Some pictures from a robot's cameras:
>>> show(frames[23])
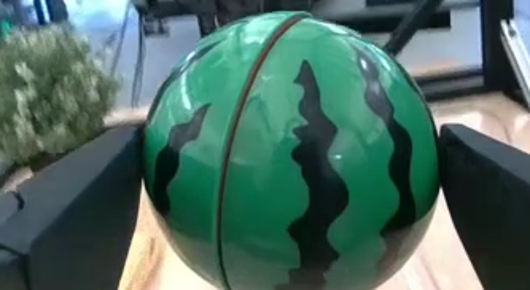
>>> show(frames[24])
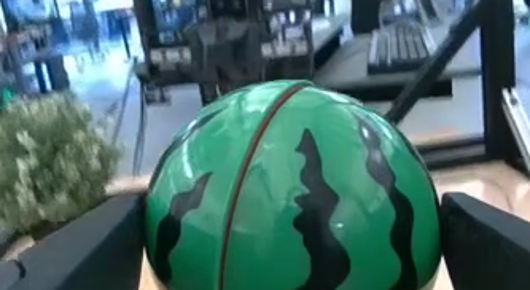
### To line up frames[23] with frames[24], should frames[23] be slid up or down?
down

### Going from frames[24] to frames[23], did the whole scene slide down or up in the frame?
up

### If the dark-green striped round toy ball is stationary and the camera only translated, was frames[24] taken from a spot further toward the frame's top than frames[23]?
yes

